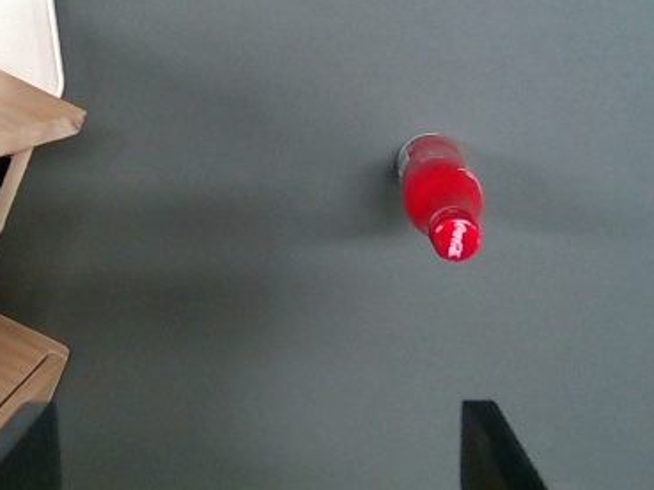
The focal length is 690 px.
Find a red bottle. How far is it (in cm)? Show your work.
Pixel: (442, 196)
Opposite edges: (408, 214), (476, 180)
Span in pixels = sqrt((476 - 408)**2 + (214 - 180)**2) = 76 px
Real span ~ 5.1 cm
Depth = focal length * real span / span in pixels = 690 * 5.1 / 76 = 46.3 cm
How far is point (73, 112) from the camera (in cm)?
41.0
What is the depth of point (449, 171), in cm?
45.8
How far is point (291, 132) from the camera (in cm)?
57.3
